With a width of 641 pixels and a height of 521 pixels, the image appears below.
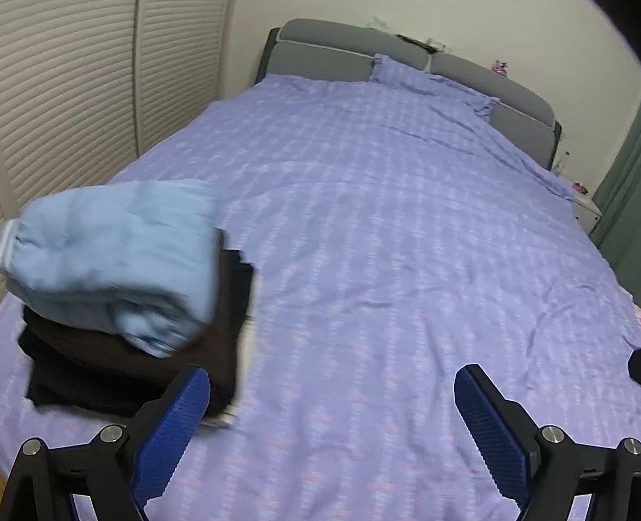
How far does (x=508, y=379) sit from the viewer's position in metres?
0.49

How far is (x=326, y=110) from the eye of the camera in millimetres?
1274

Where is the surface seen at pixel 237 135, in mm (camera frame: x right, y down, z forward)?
(-263, -395, 956)

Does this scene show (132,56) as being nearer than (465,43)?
Yes

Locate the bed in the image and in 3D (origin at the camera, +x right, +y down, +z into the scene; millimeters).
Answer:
(389, 247), at (143, -28, 673)

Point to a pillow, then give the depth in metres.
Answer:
(420, 78), 1.495 metres

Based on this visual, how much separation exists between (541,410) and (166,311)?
60.8 centimetres

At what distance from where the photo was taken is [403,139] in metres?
1.20

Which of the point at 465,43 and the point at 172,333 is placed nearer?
the point at 172,333

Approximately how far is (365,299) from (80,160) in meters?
1.36

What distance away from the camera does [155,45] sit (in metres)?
1.24

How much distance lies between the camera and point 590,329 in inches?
24.66

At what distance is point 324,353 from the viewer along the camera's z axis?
482 millimetres

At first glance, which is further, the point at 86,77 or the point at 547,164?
the point at 547,164

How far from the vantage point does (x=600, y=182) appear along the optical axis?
1.74 m

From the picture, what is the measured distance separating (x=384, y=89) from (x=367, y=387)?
4.495 feet

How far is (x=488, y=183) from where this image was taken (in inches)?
42.99

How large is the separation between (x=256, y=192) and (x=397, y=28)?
5.494 ft

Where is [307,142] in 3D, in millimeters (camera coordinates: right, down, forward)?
(-42, -374, 986)
